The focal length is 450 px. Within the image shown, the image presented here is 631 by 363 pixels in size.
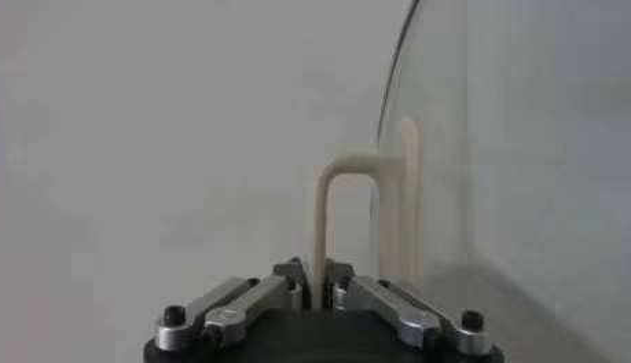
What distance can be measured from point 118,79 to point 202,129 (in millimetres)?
110

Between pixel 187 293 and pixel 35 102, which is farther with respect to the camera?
pixel 187 293

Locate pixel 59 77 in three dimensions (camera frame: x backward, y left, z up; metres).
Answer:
(-0.488, 0.289, 0.117)

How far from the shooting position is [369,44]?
519 mm

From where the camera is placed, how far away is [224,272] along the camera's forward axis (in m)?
0.568

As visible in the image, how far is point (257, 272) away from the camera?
1.880ft

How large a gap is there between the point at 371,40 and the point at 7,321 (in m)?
0.565

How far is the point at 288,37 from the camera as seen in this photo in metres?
0.505

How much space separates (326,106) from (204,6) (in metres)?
0.178

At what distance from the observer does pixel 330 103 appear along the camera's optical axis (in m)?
0.531

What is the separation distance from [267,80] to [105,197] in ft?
0.781

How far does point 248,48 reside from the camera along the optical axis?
1.650 ft

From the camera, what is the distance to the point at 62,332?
56.5 cm

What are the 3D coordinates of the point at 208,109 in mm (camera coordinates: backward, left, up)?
(-515, 124, 84)

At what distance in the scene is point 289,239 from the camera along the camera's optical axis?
0.566 metres

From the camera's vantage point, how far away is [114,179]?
52.4 cm

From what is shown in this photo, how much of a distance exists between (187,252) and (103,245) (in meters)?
0.102

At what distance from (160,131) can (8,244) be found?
23.3 cm

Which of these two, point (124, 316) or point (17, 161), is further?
point (124, 316)

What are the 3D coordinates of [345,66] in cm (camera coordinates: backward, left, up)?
(-52.2, -3.5, 13.4)
